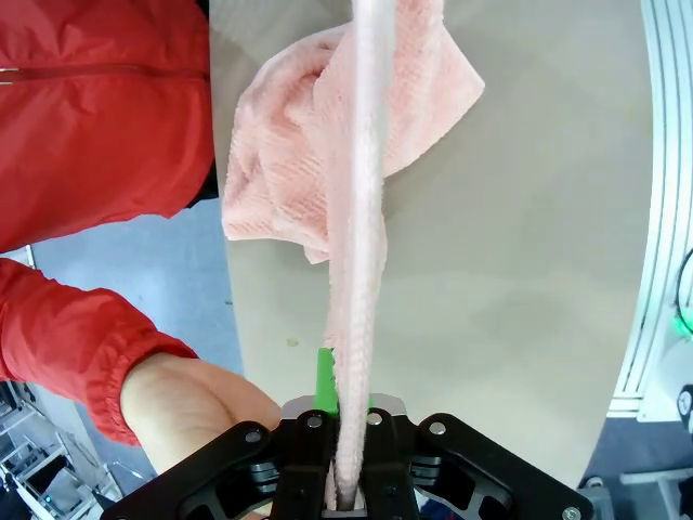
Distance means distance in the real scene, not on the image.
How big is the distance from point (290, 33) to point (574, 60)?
359 millimetres

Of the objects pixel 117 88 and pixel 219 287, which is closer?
pixel 117 88

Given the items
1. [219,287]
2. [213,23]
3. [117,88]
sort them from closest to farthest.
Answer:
[117,88], [213,23], [219,287]

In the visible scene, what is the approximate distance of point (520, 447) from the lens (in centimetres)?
52.9

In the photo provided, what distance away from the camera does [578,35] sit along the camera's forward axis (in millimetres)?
347

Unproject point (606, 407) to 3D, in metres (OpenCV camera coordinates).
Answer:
(0.387, 0.211, 0.467)

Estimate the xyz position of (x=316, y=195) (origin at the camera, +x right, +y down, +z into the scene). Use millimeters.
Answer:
(-35, -84, 461)

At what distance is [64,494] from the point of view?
2.974 metres

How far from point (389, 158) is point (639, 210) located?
319 millimetres

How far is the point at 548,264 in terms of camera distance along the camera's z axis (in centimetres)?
44.4

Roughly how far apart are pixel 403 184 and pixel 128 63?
0.373m

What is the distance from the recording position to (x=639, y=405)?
583 millimetres

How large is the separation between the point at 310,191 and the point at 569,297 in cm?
35.2

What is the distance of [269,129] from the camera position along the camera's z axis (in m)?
0.413

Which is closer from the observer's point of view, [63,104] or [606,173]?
[63,104]

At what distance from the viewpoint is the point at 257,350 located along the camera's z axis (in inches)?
24.59

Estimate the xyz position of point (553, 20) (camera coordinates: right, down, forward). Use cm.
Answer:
(24.4, -28.9, 35.1)

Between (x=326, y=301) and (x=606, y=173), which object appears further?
(x=326, y=301)

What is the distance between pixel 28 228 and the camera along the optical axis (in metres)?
0.333

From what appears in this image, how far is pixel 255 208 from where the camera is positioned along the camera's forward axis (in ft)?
1.795

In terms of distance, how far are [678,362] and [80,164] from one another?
96.5cm

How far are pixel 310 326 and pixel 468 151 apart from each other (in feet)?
1.087

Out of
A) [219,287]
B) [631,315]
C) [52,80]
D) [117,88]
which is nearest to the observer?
[52,80]
